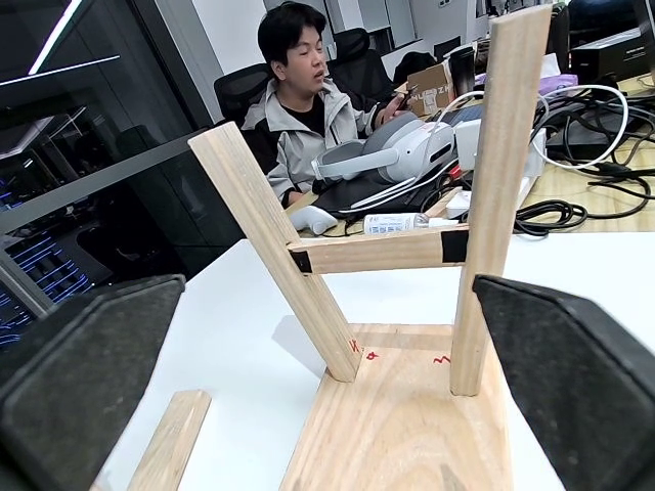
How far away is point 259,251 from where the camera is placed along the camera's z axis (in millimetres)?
227

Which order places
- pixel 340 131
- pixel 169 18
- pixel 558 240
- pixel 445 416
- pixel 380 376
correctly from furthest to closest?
pixel 169 18
pixel 340 131
pixel 558 240
pixel 380 376
pixel 445 416

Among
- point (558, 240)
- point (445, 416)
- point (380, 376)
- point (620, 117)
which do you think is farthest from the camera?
point (620, 117)

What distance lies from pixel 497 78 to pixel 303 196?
2.446 ft

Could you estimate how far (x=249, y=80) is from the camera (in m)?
1.405

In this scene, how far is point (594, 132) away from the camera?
1.719ft

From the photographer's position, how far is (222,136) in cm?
21.2

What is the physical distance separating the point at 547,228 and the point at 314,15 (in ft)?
2.868

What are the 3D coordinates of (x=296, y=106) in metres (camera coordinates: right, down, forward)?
(-0.103, -0.528, 1.045)

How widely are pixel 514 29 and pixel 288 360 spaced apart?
1.029ft

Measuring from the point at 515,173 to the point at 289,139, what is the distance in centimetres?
102.4

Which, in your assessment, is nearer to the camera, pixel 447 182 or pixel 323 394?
pixel 323 394

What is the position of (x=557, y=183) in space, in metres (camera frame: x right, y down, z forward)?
(0.351, -0.123, 0.475)

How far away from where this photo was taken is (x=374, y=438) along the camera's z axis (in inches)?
8.40

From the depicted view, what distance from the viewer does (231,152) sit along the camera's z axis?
21.5 cm

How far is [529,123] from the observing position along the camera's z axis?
13.4cm

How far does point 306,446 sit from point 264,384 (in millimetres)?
107

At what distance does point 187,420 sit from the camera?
0.294m

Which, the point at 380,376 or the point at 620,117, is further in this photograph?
the point at 620,117

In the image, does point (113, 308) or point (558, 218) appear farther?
point (558, 218)

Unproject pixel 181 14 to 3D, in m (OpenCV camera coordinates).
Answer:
(-0.640, -1.099, 1.363)

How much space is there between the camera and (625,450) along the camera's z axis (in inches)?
1.84

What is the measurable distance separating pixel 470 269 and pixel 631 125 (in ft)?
1.982
